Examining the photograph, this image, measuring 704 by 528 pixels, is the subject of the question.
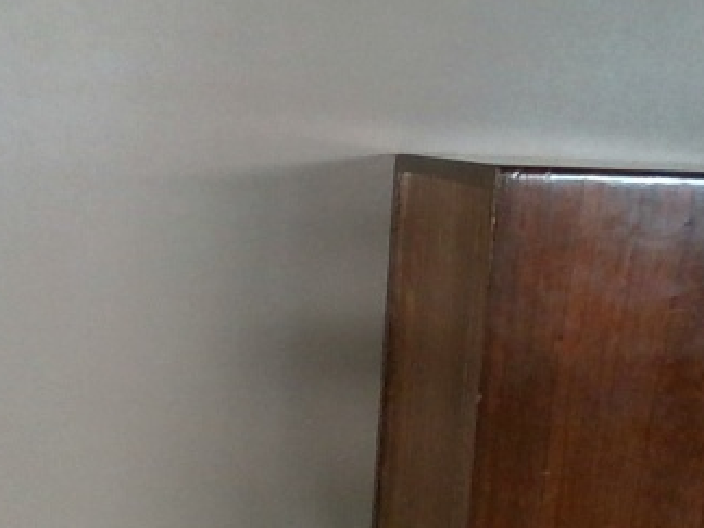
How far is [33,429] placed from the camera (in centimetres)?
60.9

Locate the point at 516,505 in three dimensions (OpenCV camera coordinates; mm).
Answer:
(82, 123, 444)

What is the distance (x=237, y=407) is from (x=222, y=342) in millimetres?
52

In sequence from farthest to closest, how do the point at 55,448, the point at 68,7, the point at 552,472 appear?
the point at 55,448
the point at 68,7
the point at 552,472

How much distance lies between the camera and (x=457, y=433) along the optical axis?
0.46 metres

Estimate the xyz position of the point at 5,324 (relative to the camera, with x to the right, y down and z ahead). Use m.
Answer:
(-0.257, 0.045, 0.595)

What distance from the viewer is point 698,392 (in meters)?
0.45

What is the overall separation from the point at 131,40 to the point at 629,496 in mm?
426

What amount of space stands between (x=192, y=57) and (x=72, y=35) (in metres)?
0.09

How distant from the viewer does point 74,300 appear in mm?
601

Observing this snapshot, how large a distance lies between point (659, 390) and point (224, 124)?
0.33 meters

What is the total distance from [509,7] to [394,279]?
8.31 inches

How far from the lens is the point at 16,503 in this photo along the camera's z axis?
0.61 m

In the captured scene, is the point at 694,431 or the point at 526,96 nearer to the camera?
the point at 694,431

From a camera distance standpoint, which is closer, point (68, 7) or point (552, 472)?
point (552, 472)

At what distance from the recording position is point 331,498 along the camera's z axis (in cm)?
65.7

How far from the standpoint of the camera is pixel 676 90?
2.154 ft

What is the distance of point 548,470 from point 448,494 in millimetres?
60

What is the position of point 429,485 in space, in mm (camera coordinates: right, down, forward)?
(44, 131, 511)

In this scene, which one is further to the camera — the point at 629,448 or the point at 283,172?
the point at 283,172

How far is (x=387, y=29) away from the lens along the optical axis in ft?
2.01

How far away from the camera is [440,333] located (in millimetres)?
502

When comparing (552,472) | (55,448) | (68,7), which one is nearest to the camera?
(552,472)
